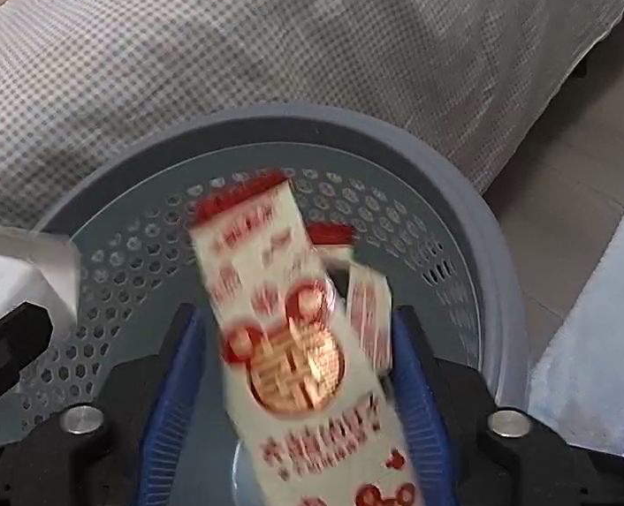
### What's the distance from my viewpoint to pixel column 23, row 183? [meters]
0.300 m

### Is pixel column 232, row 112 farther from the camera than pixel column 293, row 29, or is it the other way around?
Pixel column 293, row 29

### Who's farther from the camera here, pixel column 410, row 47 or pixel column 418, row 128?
Pixel column 418, row 128

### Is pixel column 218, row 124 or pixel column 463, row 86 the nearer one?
Pixel column 218, row 124

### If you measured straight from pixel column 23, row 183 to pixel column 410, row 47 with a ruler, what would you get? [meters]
0.329 m

